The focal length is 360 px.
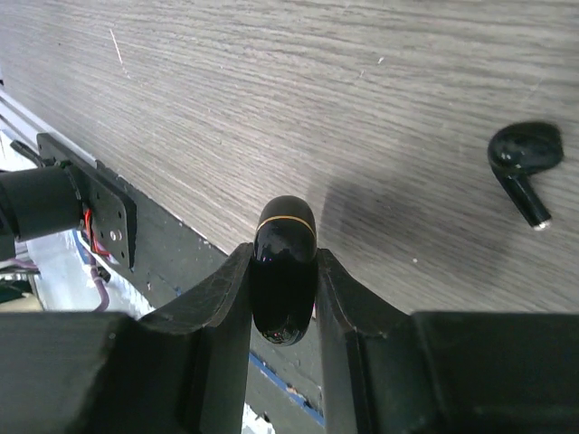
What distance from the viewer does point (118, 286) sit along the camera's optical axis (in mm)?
358

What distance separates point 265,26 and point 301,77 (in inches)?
1.18

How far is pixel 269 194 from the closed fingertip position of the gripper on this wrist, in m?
0.044

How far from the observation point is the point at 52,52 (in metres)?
0.323

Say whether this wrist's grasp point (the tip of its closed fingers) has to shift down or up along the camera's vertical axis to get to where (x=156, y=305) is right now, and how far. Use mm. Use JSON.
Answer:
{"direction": "down", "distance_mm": 58}

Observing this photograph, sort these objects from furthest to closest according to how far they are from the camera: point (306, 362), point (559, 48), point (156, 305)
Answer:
point (156, 305) → point (559, 48) → point (306, 362)

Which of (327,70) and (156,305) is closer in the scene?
(327,70)

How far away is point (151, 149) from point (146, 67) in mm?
54

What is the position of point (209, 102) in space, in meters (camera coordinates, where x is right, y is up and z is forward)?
(-0.045, 0.062, 0.193)

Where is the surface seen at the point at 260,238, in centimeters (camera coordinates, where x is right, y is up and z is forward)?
(-1.0, -0.7, 12.1)

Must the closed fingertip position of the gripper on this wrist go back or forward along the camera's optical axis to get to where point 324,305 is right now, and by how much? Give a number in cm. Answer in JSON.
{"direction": "back", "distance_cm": 6.3}

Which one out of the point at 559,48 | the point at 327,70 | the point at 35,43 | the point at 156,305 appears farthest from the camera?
the point at 35,43

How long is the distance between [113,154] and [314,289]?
0.257 m

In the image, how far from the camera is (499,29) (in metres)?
0.101

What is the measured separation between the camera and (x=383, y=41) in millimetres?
123

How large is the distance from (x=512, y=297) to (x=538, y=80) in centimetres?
6.8

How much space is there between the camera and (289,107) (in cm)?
15.8

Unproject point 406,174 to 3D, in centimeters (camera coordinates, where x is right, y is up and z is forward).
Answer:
(4.3, 1.6, 13.0)

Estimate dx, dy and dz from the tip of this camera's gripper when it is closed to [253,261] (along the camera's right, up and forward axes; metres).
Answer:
(-0.010, 0.003, -0.029)

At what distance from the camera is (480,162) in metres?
0.113

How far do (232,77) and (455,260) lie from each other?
13.3 cm

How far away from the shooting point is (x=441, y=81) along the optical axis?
0.374ft

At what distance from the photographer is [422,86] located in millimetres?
118

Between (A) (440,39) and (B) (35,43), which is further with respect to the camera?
(B) (35,43)

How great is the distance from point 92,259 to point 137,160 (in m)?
0.183

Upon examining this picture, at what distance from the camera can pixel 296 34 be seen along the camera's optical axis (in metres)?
0.146

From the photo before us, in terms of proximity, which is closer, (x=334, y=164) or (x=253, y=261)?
(x=253, y=261)
